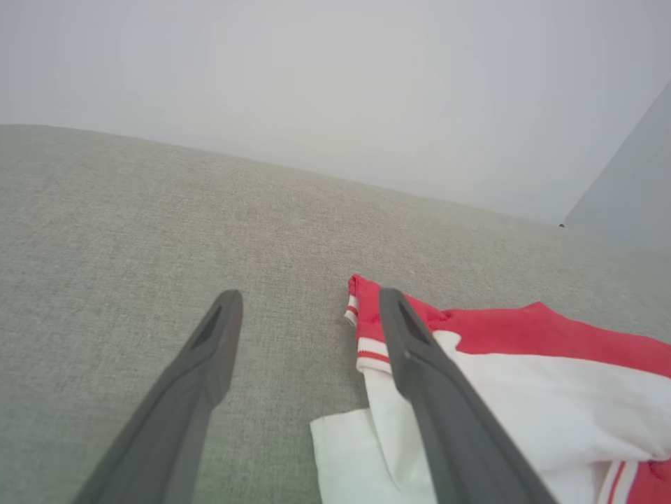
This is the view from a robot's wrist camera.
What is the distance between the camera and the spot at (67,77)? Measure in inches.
It's roughly 20 inches from the lens.
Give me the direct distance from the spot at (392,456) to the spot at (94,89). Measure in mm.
I'd say 657 millimeters.
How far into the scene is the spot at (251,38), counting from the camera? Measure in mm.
It's about 497 millimeters away.
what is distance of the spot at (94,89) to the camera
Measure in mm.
Depth: 522 millimeters.
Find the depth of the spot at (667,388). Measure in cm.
Maybe 15 centimeters.
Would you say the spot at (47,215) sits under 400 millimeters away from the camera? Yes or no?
yes
